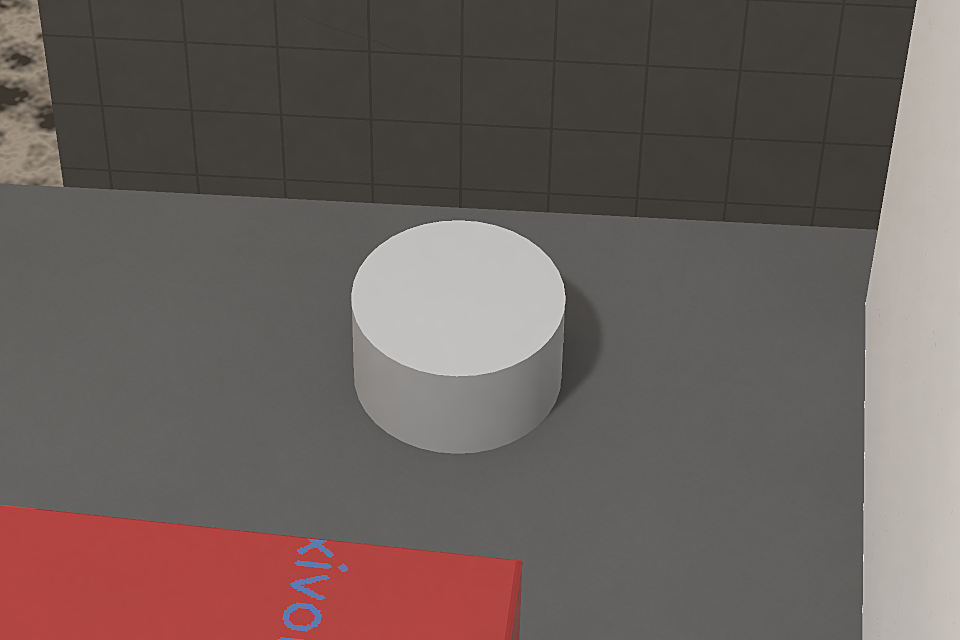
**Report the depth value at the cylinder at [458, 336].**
The depth is 482 mm.

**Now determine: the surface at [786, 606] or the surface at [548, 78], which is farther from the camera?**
The surface at [548, 78] is the more distant one.

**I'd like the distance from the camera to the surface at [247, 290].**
It's about 518 mm away.

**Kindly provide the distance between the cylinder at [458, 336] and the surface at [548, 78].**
504 mm

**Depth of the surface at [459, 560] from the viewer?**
That's 368 mm.

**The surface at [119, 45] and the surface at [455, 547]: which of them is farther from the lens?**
That would be the surface at [119, 45].

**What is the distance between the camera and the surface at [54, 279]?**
Estimated at 520 mm.

